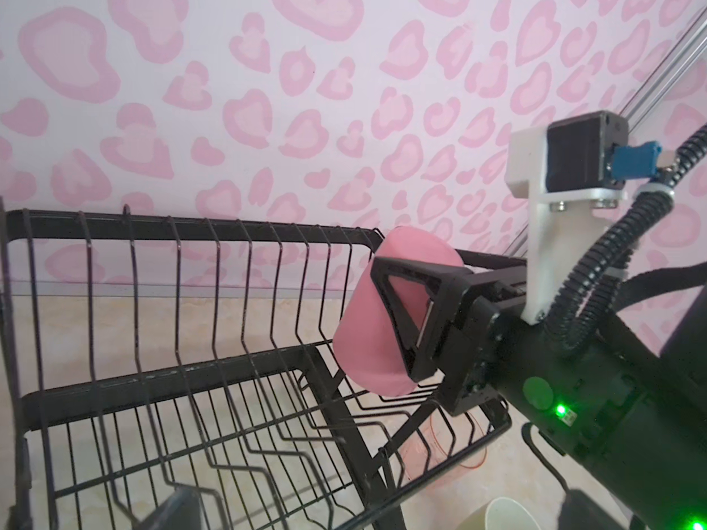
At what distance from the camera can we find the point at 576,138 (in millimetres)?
163

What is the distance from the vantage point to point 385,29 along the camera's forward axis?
45.3 cm

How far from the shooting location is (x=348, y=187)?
57.4 cm

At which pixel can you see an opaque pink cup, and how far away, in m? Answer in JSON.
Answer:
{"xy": [370, 320], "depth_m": 0.266}

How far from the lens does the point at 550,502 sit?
1.801 ft

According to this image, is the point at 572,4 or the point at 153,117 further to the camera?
the point at 572,4

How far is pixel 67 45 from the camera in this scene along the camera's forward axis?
0.356 m

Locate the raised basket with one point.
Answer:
(175, 231)

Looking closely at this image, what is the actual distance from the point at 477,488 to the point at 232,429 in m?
0.347

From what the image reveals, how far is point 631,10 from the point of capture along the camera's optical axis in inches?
22.00

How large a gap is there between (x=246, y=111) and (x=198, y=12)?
95 millimetres

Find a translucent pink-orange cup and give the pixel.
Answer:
(440, 448)

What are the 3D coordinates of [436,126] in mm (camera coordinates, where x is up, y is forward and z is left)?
(187, 565, -123)

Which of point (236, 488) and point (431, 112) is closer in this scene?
point (236, 488)

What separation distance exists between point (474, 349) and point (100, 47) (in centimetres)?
40.2

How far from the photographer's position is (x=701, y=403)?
122 millimetres

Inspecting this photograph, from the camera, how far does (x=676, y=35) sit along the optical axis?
62.2cm

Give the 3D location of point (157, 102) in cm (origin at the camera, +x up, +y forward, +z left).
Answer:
(15.1, 41.1, 19.7)

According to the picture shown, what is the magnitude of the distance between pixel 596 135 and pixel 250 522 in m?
0.402

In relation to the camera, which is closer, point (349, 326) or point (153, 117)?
point (349, 326)
